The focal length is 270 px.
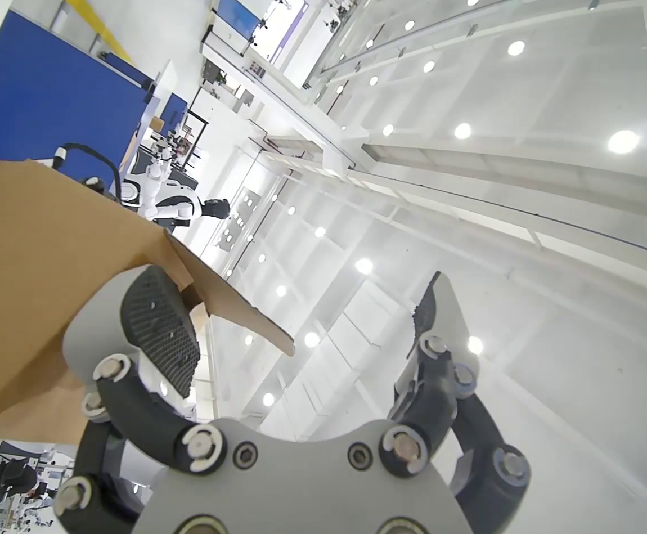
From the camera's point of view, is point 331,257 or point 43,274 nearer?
point 43,274

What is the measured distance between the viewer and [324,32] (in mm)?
6235

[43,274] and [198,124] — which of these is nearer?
[43,274]

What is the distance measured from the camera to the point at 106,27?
1.834 metres

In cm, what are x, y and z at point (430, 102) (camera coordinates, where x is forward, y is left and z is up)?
(490.5, -193.6, 297.7)

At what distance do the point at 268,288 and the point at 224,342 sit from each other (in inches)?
81.10

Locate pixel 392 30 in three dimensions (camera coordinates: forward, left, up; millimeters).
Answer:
(5532, -1455, 4955)

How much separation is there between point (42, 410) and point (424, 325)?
5.29 inches

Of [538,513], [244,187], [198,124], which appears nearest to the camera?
[538,513]

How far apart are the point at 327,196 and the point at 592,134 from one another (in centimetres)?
532.1

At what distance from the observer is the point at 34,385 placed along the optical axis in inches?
2.76

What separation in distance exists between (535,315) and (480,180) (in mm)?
2438

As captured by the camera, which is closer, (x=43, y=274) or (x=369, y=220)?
(x=43, y=274)

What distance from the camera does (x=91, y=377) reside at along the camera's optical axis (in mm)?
70

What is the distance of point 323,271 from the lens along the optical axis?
6583 millimetres

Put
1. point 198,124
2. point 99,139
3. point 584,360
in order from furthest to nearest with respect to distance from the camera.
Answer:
point 198,124
point 584,360
point 99,139

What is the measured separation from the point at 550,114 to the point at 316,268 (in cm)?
494.5

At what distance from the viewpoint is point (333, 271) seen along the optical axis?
6371mm

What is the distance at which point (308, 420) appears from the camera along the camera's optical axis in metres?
5.354

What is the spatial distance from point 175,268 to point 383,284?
19.104ft

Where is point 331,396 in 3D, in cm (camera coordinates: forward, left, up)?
(520.5, -16.0, -252.5)

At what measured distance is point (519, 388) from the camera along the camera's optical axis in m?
3.039

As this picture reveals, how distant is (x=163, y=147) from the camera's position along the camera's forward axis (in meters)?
1.764
